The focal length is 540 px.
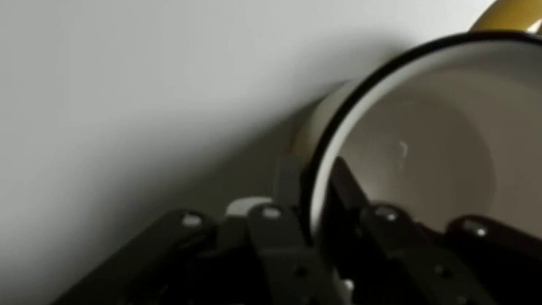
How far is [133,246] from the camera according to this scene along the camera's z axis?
4.40 inches

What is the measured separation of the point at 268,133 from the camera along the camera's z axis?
0.225 meters

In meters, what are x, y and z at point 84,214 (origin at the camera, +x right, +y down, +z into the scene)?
(-0.080, 0.027, 0.222)

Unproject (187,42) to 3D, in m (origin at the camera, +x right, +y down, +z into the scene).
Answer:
(-0.035, -0.046, 0.220)

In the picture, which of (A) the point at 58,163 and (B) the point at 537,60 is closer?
(B) the point at 537,60

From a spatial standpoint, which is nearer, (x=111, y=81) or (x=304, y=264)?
(x=304, y=264)

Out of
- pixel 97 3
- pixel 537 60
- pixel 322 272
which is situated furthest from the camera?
pixel 97 3

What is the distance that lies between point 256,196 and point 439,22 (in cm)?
10.4

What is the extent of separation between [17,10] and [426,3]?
0.171 meters

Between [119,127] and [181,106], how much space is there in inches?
1.09

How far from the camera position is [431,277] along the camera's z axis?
101 mm

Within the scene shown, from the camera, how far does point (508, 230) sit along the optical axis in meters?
0.127

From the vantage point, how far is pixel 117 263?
0.350 ft

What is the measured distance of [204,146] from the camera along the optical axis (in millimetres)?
223

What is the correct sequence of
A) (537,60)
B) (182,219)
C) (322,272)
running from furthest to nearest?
(537,60)
(182,219)
(322,272)

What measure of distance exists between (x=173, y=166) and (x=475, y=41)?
0.127 meters

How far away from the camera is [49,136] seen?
21.9cm

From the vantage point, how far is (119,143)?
8.70 inches

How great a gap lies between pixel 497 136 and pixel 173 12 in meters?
0.131

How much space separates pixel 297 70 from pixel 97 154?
0.300ft

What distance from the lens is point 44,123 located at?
219 millimetres

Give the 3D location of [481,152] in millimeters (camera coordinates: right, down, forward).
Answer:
(74, 0, 200)

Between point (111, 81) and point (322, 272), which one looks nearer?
point (322, 272)
